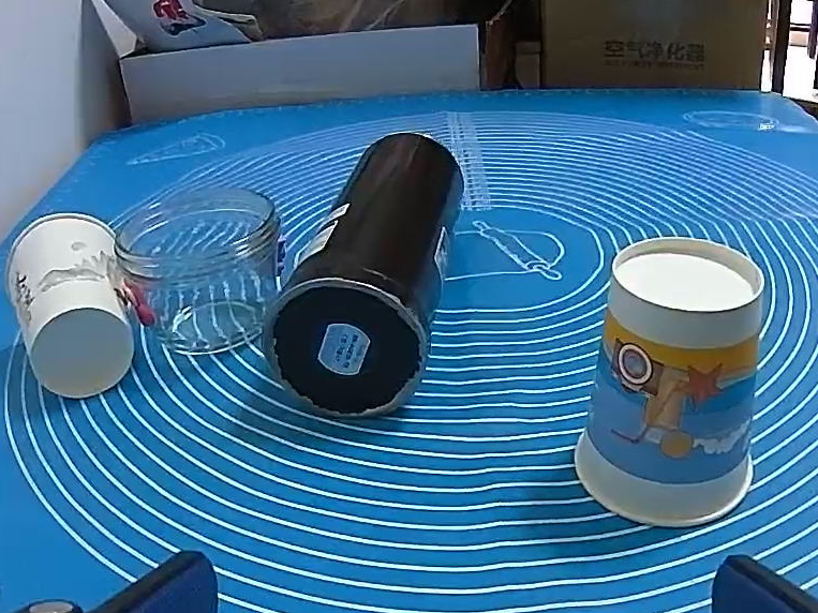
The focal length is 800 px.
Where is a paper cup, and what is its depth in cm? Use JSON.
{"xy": [666, 448], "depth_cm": 27.1}
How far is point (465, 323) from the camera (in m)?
0.405
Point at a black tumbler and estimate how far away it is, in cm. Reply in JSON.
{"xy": [350, 323], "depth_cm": 32.0}
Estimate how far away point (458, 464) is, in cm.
31.9
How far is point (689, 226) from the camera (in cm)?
49.2
